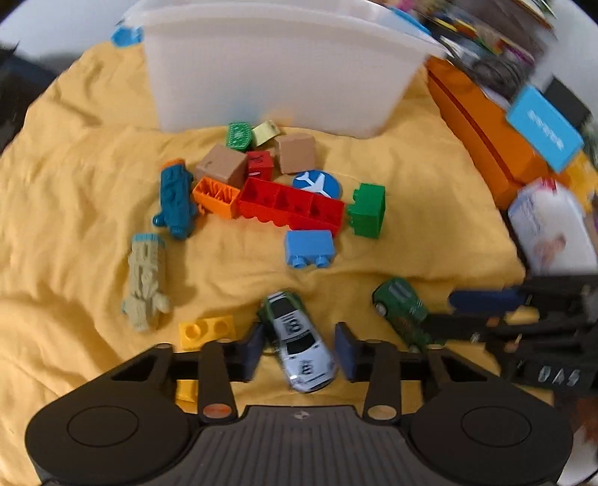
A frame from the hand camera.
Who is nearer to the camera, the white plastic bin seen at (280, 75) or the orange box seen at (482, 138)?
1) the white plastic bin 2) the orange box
1
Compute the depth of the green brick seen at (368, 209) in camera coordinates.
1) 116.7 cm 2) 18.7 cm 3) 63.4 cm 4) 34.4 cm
2
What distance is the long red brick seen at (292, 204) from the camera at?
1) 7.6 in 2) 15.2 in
1
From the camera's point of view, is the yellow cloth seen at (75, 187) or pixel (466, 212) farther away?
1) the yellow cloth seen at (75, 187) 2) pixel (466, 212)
2
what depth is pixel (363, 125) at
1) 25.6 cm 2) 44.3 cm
1
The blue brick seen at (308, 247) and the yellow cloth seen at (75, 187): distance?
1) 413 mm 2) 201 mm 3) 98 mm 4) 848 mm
2
